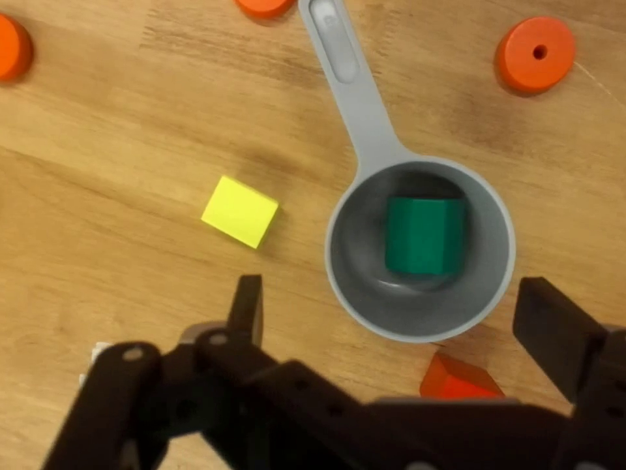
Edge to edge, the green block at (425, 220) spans 38 millimetres.
